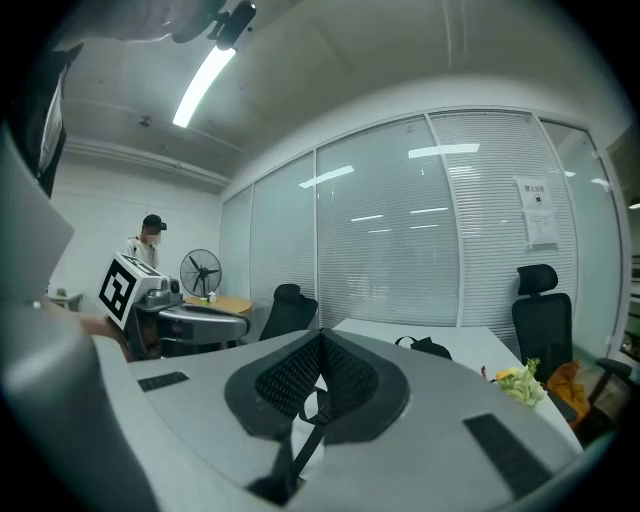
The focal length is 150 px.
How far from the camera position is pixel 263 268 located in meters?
1.70

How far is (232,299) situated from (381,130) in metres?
2.35

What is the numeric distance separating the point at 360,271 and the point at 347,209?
0.51 m

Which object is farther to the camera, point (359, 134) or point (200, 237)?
point (200, 237)

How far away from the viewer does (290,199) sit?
1520 millimetres

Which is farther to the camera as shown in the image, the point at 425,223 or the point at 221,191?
the point at 221,191

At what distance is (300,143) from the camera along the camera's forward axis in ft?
4.86

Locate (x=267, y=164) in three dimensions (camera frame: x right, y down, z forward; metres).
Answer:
(-0.717, -1.223, 1.789)

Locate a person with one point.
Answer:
(150, 241)

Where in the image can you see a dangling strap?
(309, 445)

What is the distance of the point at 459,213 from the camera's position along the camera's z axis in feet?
2.48

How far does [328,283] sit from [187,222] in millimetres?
2708

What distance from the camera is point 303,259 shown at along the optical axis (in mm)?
1387

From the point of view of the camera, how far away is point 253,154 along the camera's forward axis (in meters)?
2.04

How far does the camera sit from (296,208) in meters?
1.47

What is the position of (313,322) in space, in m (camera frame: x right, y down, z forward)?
(-0.068, 0.614, 1.311)

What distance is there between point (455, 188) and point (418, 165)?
0.31 m

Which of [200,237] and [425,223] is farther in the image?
[200,237]

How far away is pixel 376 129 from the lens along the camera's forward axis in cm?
105.1
